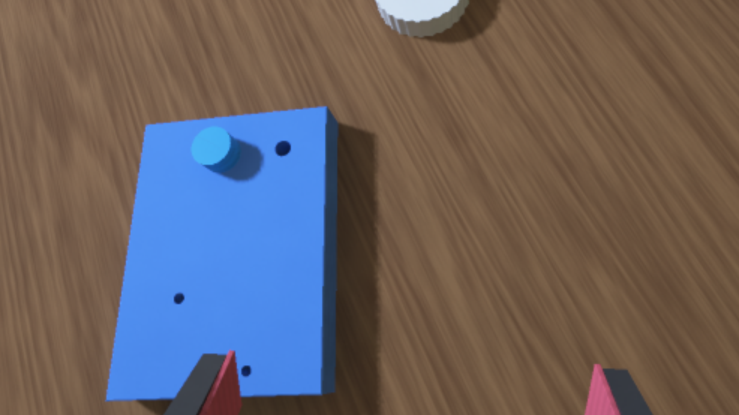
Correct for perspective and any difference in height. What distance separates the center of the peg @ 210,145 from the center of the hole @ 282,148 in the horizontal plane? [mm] roughly 28 mm
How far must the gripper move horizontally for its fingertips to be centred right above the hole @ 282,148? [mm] roughly 113 mm
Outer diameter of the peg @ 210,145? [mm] roughly 17 mm
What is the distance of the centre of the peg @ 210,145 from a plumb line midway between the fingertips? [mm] roughly 131 mm
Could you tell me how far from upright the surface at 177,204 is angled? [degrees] roughly 90 degrees
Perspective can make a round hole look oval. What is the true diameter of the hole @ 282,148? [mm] roughly 7 mm
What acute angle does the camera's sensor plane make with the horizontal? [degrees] roughly 20 degrees
